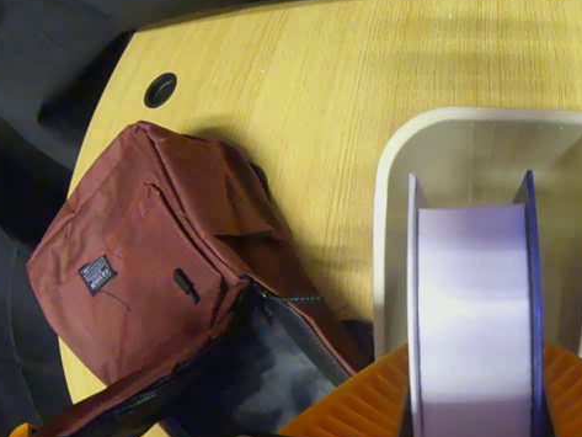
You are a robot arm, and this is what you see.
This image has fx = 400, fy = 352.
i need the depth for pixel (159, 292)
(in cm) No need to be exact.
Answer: I'd estimate 30 cm.
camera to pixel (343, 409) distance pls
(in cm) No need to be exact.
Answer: It's 10 cm away.
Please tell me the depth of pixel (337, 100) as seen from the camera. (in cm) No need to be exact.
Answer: 36 cm.
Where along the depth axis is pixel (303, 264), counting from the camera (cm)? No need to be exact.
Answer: 34 cm.
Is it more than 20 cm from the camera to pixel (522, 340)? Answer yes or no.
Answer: no
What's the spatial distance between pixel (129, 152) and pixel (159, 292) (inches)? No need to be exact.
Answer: Best guess: 5 in.
